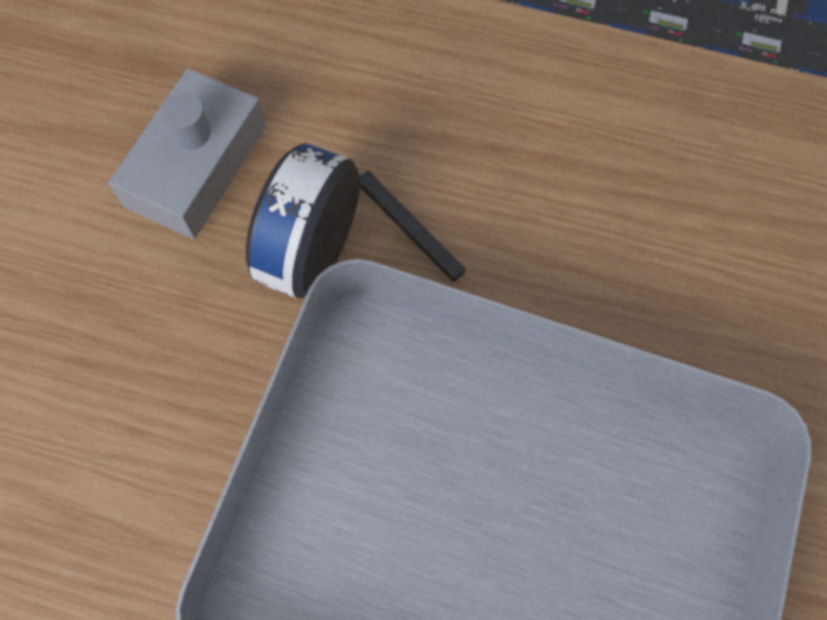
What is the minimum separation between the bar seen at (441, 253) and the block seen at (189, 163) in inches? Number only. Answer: 2.9
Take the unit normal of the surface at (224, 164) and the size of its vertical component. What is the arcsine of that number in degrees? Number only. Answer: 1
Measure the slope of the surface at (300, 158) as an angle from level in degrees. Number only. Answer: 26
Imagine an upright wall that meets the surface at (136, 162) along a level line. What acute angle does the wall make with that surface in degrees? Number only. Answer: 90
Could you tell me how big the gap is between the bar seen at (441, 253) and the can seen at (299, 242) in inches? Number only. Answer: 0.7
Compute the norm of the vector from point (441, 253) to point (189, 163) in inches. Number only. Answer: 6.4
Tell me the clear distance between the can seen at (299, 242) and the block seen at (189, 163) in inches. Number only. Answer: 2.0
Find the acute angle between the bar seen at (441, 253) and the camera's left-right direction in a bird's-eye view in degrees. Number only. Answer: 48
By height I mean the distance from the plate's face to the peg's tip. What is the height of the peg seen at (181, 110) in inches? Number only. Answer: 1.0
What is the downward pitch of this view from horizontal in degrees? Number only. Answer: 70
